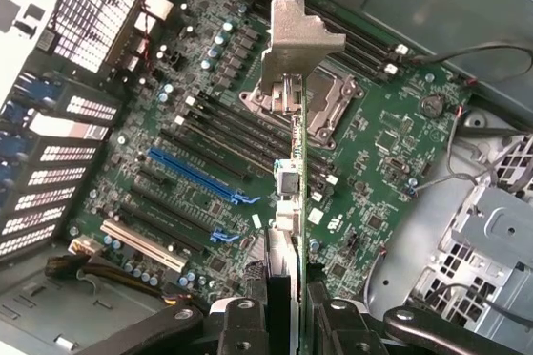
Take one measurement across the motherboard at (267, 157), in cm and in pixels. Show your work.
Physical size ≈ 29.0 cm
Edges: (130, 78), (393, 230)
Apparent size = √((393 - 130)² + (230 - 78)²) = 304 px
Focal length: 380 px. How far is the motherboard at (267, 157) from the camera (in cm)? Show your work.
Distance from the camera = focal length × physical size / apparent size = 380 × 29.0 / 304 = 36.2 cm
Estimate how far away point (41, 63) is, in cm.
23.9
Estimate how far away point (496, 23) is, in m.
0.26
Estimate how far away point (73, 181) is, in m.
0.34
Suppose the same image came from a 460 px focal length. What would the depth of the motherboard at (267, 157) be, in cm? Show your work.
Distance from the camera = focal length × physical size / apparent size = 460 × 29.0 / 304 = 43.9 cm
